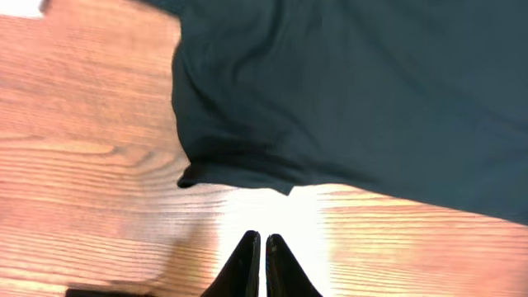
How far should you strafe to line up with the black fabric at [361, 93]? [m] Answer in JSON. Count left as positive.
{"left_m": -0.108}

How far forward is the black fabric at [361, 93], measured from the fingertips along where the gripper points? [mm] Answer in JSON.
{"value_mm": 225}

